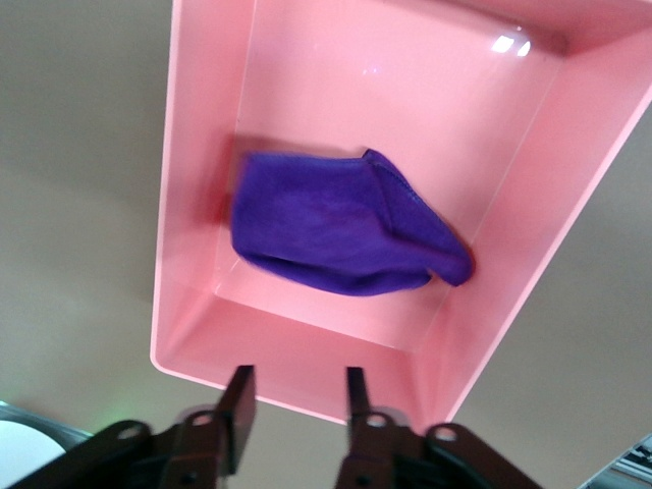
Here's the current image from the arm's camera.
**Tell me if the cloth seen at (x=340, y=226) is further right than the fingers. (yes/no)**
yes

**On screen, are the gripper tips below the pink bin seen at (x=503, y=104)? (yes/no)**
yes

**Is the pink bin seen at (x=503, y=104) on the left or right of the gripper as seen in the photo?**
right

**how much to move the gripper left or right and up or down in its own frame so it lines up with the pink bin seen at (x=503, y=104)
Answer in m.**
right: 0.144 metres, up: 0.150 metres

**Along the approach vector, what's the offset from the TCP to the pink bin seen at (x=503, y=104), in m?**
about 0.147 metres

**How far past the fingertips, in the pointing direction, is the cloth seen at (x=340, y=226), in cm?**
about 15.8 centimetres

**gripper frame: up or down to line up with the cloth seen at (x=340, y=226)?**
up

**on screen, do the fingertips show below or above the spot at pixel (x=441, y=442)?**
above

